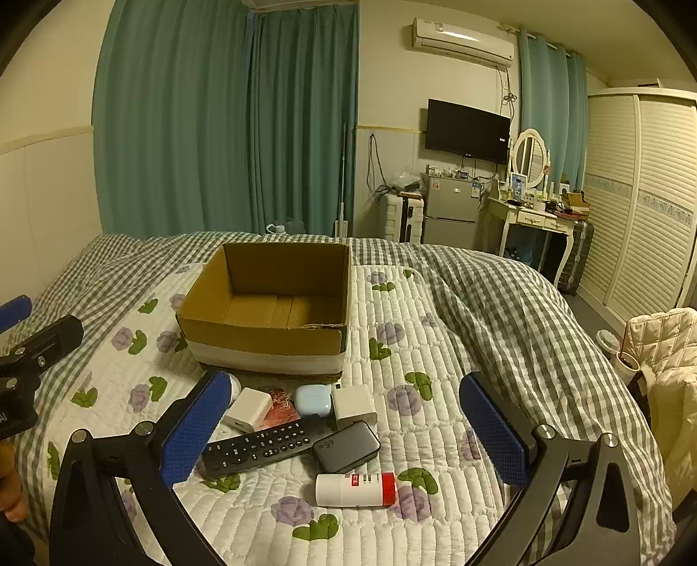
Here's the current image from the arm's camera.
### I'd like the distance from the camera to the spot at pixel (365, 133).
Looks like 2.01 m.

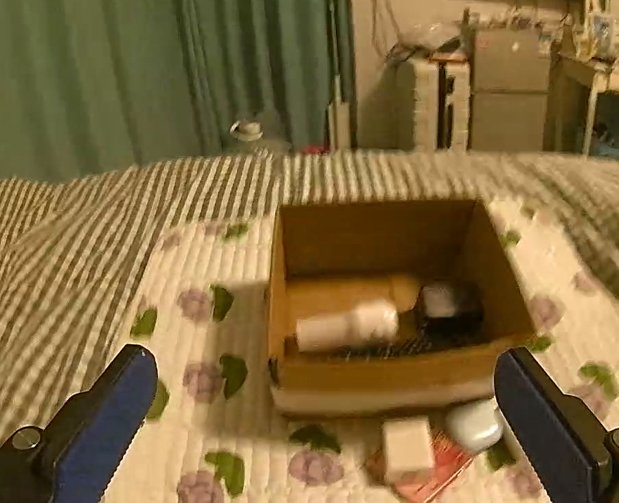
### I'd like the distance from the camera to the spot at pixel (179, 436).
Looks like 0.34 m.

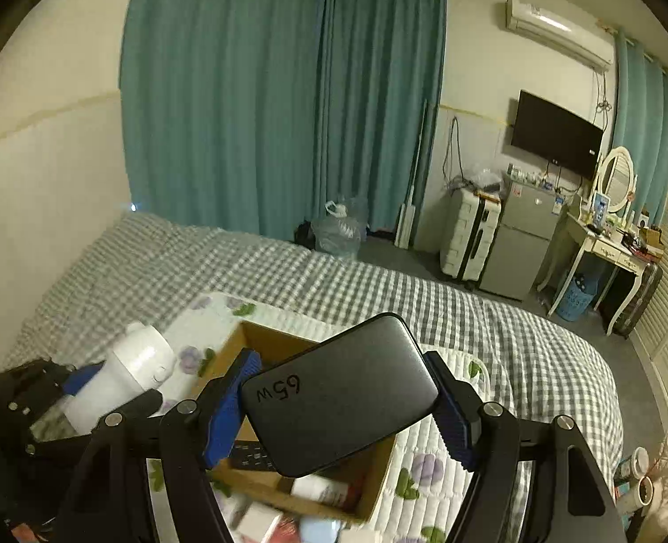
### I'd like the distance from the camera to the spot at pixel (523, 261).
Looks like 1.52 m.

